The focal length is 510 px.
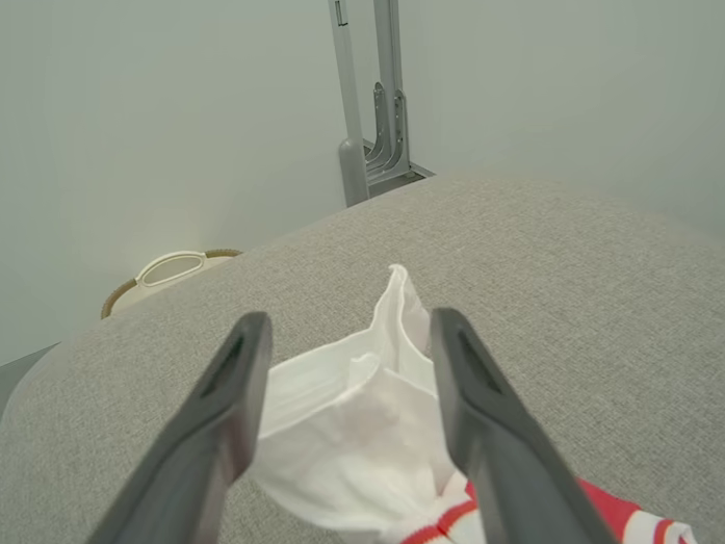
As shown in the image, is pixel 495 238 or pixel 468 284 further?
pixel 495 238

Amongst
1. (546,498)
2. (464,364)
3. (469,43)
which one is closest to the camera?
(546,498)

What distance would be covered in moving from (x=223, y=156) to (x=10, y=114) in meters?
0.29

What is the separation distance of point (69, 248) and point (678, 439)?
77.9 centimetres

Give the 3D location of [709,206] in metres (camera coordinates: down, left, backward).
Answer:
(-0.083, -0.440, -0.669)

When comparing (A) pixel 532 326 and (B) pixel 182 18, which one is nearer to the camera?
(A) pixel 532 326

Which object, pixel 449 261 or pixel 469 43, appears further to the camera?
pixel 469 43

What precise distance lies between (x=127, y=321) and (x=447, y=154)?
83.0cm

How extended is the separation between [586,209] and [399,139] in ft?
2.68

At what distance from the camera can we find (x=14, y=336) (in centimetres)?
75.9

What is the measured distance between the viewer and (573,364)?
0.28 metres

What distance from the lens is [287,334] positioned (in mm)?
335

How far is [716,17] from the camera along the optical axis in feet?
1.91

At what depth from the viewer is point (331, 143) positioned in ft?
2.92

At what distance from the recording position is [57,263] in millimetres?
744

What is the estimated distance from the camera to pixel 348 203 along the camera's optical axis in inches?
38.27

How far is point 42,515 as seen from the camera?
265 mm

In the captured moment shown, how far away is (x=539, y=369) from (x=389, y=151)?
1006mm

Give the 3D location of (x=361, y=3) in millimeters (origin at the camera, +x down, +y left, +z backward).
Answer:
(-543, 2, -1048)

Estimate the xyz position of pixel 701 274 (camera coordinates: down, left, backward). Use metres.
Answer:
(0.002, -0.218, -0.339)

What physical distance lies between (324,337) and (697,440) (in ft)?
0.66

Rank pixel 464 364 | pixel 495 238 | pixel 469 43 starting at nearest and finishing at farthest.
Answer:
pixel 464 364
pixel 495 238
pixel 469 43

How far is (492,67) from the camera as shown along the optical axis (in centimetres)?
89.5
